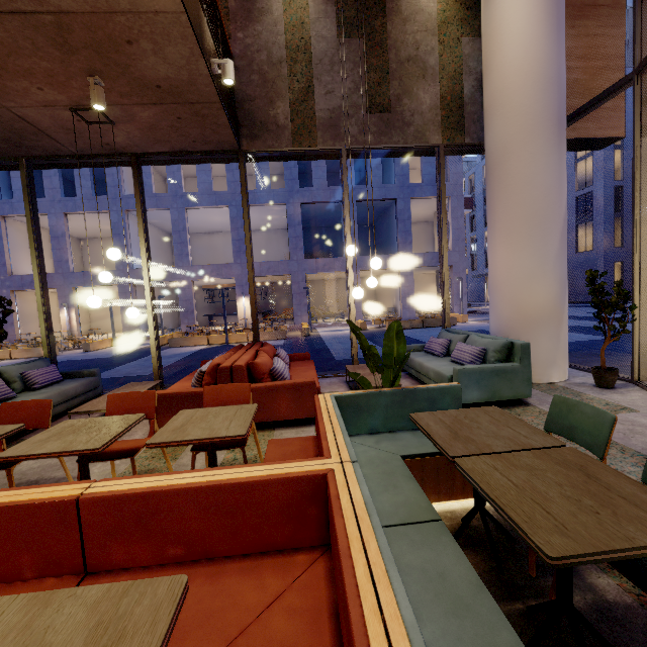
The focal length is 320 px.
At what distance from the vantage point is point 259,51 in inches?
242

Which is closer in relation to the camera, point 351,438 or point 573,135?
point 351,438

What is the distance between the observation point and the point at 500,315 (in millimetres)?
5672

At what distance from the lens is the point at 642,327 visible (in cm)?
491

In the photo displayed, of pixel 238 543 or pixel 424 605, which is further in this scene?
pixel 238 543

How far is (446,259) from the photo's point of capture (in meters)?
6.70

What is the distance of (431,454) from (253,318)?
4.77 metres

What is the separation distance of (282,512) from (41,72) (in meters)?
5.68

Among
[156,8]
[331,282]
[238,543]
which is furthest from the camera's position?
[331,282]

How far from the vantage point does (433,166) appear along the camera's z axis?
77.1 ft

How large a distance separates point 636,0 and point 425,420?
22.7ft

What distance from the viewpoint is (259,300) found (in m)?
31.1

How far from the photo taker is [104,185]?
29359 millimetres

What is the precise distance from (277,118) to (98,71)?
121 inches

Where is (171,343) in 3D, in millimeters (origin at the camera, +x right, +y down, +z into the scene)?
(-8047, 1043, 17109)

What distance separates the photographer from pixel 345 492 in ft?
4.46

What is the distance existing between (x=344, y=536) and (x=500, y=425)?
1363mm

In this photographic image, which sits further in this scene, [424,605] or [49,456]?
[49,456]

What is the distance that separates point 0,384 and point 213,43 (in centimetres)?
578

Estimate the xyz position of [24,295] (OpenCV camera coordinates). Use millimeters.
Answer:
(-21326, -1985, 23094)

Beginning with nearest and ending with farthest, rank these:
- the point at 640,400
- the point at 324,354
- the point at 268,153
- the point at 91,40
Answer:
the point at 91,40
the point at 640,400
the point at 268,153
the point at 324,354

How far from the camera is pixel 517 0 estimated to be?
16.5 ft

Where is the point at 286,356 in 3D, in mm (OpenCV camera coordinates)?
(-640, 570, 5609)
